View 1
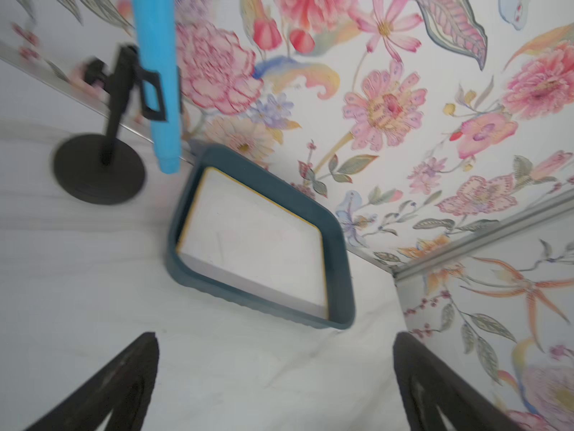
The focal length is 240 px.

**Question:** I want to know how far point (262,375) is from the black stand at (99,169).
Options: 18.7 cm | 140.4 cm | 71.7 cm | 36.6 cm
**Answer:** 36.6 cm

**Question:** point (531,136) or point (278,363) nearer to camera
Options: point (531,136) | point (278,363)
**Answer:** point (278,363)

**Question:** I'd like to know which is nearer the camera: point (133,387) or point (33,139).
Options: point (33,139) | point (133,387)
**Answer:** point (133,387)

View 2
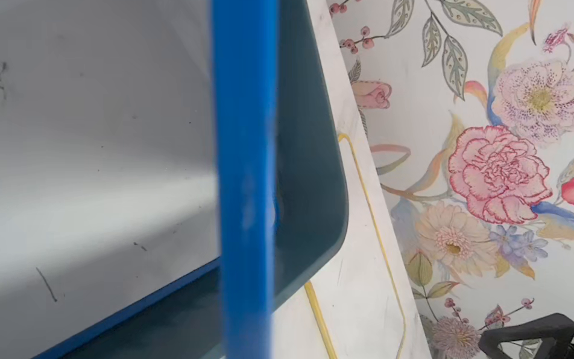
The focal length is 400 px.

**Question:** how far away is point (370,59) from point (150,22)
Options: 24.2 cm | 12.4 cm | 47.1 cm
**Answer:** 47.1 cm

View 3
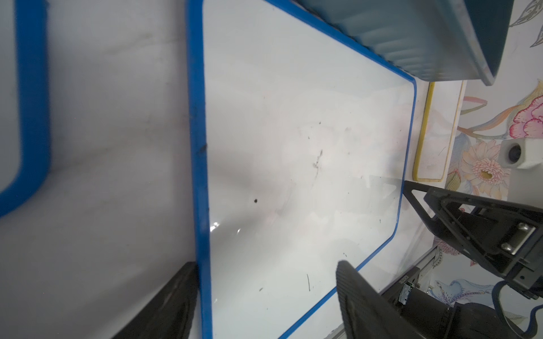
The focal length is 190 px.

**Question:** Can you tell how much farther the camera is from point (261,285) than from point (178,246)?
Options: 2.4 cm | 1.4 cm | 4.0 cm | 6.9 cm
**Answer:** 4.0 cm

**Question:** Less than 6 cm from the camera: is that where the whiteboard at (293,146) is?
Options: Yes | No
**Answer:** No

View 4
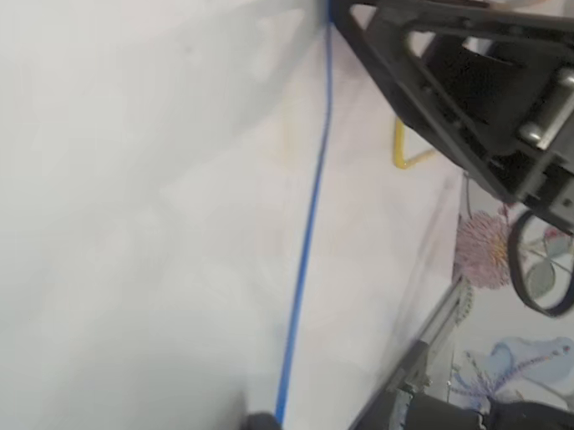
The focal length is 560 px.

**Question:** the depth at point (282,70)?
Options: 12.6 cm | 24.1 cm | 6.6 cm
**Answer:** 24.1 cm

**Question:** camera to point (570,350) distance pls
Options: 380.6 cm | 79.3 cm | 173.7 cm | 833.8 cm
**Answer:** 79.3 cm

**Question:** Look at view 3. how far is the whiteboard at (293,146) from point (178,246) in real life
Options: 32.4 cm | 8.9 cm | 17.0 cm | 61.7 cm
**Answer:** 8.9 cm

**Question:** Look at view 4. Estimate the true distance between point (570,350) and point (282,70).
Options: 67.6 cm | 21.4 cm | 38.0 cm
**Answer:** 67.6 cm

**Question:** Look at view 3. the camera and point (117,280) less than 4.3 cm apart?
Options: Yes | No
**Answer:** No

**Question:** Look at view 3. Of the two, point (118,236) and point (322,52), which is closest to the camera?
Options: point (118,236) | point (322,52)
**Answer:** point (118,236)

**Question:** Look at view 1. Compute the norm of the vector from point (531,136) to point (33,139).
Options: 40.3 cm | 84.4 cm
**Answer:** 84.4 cm

